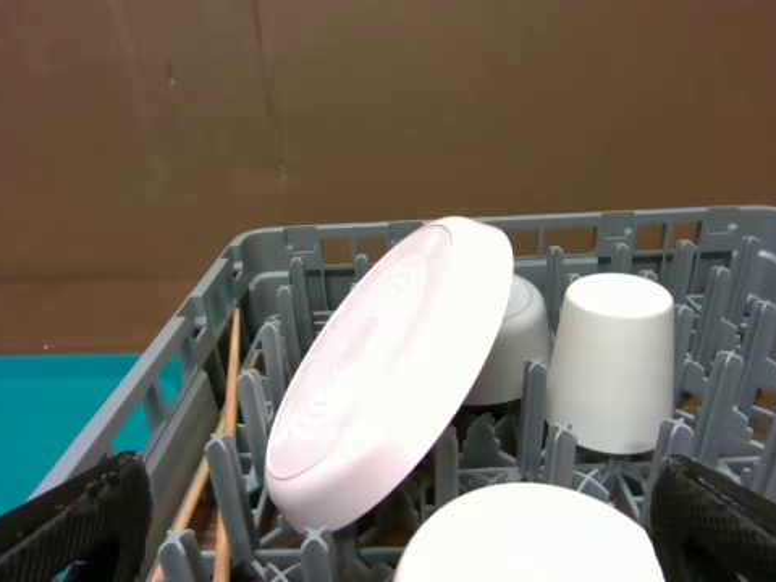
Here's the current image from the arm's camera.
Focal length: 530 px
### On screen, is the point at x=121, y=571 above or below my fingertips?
below

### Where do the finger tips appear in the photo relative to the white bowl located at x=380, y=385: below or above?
below

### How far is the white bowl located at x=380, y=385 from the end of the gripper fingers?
12.4 cm

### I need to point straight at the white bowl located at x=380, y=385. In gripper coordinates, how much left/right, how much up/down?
left: 0.8 cm, down: 5.6 cm

